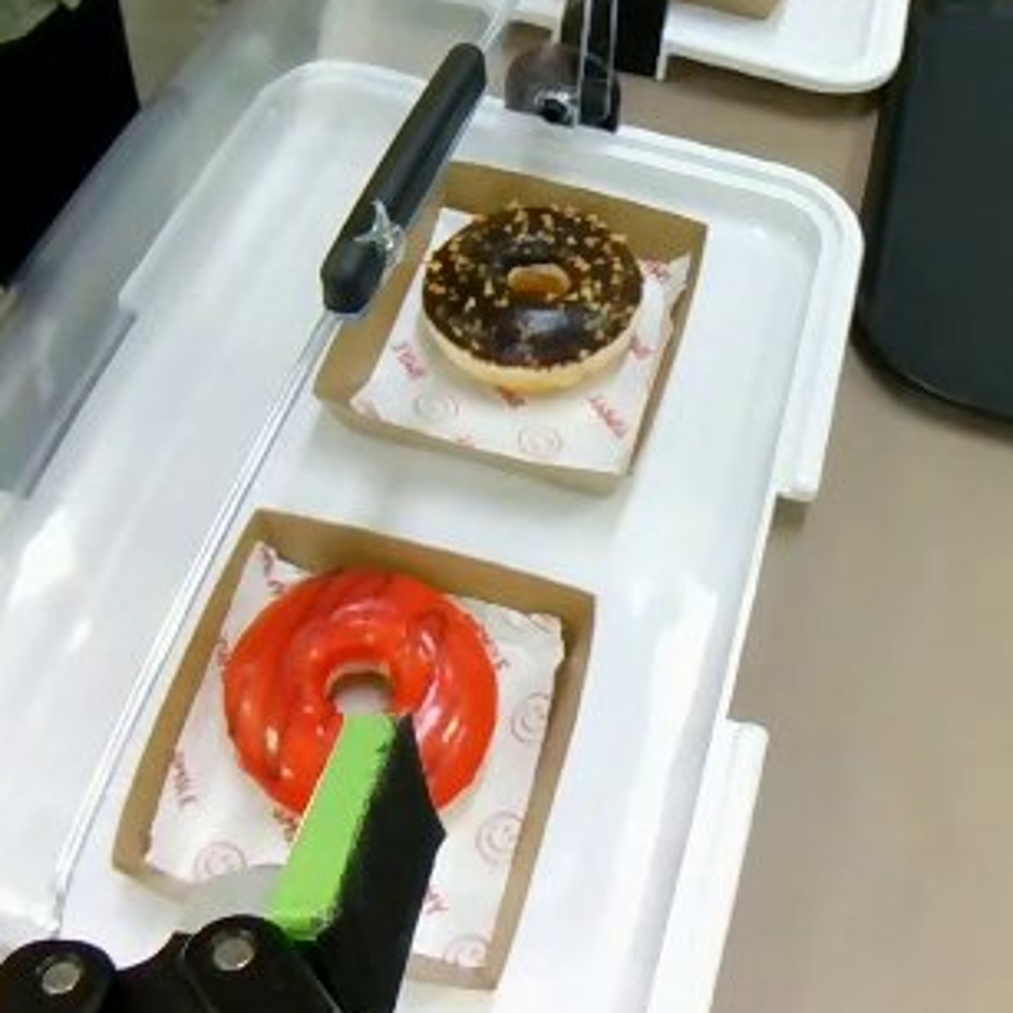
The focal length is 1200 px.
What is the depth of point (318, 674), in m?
0.38
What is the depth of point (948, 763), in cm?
42.7
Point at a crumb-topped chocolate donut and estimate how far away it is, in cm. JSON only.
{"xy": [532, 288], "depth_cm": 50.4}
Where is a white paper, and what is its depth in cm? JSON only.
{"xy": [216, 823], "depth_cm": 36.5}
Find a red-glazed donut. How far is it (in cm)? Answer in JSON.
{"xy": [341, 625], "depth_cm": 38.7}
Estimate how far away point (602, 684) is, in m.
0.43
